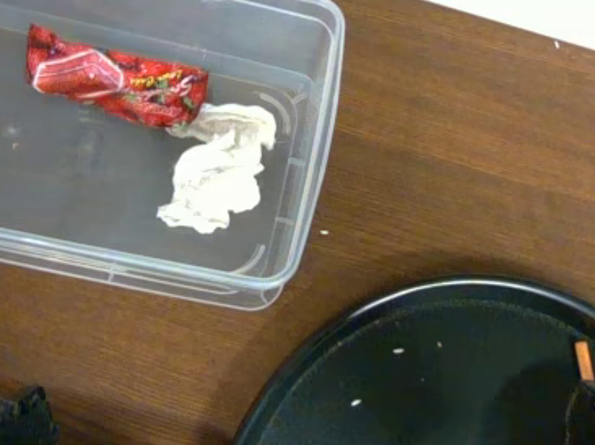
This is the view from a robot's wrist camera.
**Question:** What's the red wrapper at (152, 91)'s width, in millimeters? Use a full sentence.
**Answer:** The physical width of the red wrapper at (152, 91) comes out to 44 millimeters.

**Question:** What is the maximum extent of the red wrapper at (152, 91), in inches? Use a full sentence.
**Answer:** Measured end to end, the red wrapper at (152, 91) is approximately 5 inches.

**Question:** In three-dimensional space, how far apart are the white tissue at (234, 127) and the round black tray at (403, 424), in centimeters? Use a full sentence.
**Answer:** As the crow flies, the white tissue at (234, 127) to the round black tray at (403, 424) is 24 centimeters.

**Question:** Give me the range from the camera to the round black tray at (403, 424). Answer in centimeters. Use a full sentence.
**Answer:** From the viewpoint of this photo, the round black tray at (403, 424) is 36 centimeters away.

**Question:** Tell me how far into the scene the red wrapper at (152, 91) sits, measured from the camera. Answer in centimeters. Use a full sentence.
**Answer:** Looking through the camera, the red wrapper at (152, 91) is about 38 centimeters away.

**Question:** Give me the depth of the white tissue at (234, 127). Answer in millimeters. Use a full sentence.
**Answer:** The estimated depth of the white tissue at (234, 127) from the camera is 372 millimeters.

